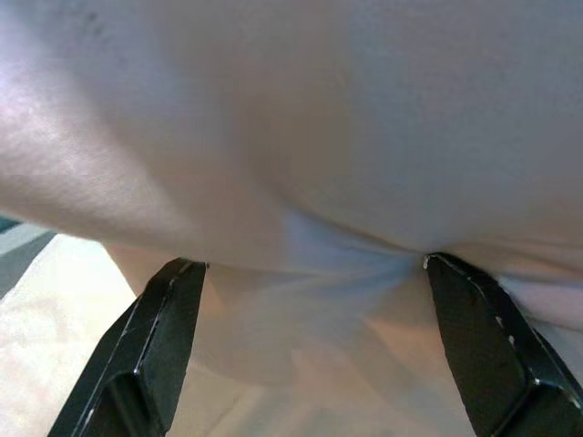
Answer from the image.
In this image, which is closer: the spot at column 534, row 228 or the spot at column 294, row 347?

The spot at column 534, row 228

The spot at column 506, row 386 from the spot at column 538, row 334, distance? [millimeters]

12 mm

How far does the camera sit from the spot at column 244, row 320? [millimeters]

111 mm

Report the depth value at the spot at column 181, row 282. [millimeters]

80 mm

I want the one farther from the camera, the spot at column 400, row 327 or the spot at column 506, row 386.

The spot at column 400, row 327

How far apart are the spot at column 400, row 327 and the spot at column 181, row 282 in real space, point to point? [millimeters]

67 mm

